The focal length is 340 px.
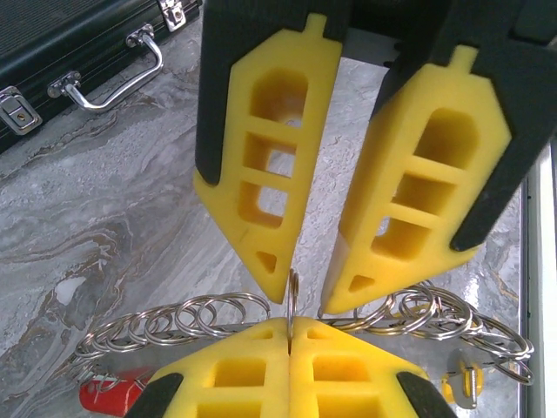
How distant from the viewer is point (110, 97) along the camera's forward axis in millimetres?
337

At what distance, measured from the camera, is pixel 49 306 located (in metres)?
0.235

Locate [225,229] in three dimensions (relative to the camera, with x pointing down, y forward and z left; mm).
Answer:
(5, 80, 13)

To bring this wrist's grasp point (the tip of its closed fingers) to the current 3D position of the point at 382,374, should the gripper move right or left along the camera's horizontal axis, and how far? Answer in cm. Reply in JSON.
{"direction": "right", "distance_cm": 1.7}

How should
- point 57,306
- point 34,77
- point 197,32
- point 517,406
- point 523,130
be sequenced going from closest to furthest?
point 523,130 < point 517,406 < point 57,306 < point 34,77 < point 197,32

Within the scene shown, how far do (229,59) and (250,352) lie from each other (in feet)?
0.194

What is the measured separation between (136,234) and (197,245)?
0.051 metres

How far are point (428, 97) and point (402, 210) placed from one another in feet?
0.074

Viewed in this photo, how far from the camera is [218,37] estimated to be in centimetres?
6.3

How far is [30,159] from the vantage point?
0.314 meters

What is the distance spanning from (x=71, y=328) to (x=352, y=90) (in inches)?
12.03

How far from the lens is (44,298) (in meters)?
0.239

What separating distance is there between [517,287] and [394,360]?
201mm

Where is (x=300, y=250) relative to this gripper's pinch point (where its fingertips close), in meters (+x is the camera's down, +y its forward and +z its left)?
(-0.006, 0.152, -0.012)

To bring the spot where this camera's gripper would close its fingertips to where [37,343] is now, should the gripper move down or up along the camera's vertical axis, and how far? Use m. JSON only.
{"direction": "down", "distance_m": 0.053}

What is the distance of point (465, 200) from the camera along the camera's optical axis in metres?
0.069

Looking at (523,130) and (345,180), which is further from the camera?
(345,180)

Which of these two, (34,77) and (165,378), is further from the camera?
(34,77)

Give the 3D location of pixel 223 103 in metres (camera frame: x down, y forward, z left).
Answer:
(-0.021, 0.068, 0.012)

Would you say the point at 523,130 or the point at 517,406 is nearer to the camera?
the point at 523,130

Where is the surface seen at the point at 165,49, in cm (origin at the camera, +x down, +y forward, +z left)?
(-18.6, 39.4, 13.6)

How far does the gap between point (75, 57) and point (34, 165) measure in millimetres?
110

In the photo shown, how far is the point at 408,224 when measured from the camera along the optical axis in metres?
0.079

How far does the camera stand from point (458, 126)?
66 mm

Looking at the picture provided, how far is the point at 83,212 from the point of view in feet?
0.907

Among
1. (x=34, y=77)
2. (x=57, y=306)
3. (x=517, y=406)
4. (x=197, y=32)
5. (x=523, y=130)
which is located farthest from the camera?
(x=197, y=32)

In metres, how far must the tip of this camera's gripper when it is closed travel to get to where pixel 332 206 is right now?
0.177
